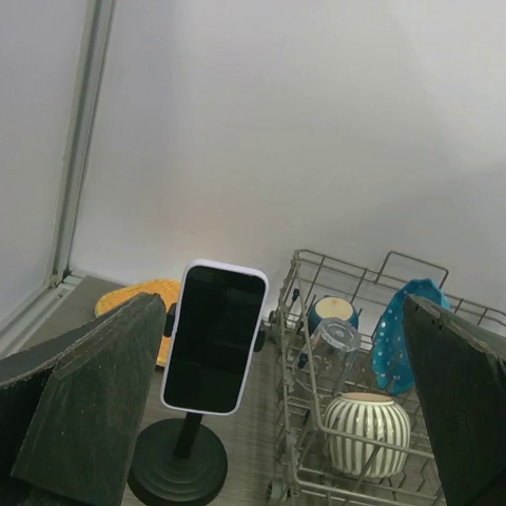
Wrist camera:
Question: Left of the end effector or right of it, where's the white phone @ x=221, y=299?
Answer: left

Question: Give me the fingertip distance to the striped mug. [centimetres]
Answer: 34.2 cm

Question: How far does the camera sit from the white phone, in centimetres?
Answer: 35.7 cm

